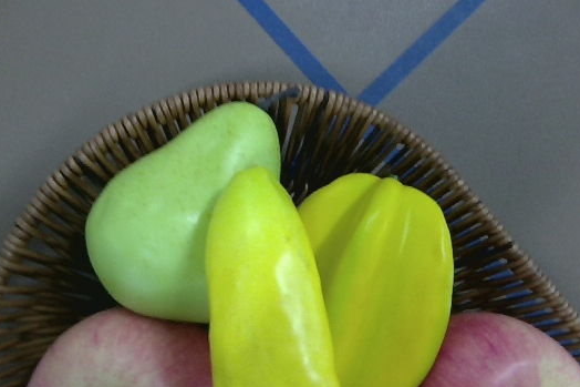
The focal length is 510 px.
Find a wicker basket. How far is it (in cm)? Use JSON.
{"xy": [42, 284], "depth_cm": 22.4}
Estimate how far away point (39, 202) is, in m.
0.222
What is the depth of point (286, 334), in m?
0.135
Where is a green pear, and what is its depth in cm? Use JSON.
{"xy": [135, 252], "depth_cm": 18.2}
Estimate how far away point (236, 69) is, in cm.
26.2
